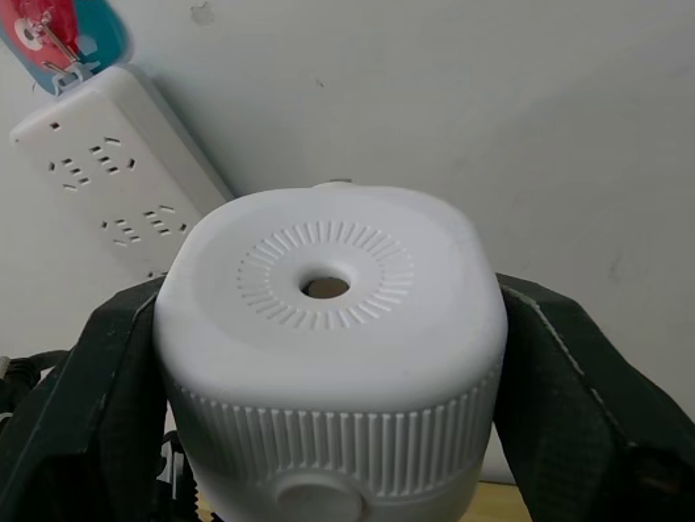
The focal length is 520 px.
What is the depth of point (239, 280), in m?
0.088
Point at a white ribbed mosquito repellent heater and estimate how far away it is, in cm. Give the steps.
Location: (331, 326)
Endpoints: (161, 358), (499, 374)
Span in the image = √((499 − 161)² + (374 − 358)²) = 338 px
Real span ≈ 4.9 cm
Depth = focal length × real span / span in the image = 520 × 4.9 / 338 = 7.5 cm
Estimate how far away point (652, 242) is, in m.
0.209
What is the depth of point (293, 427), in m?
0.069
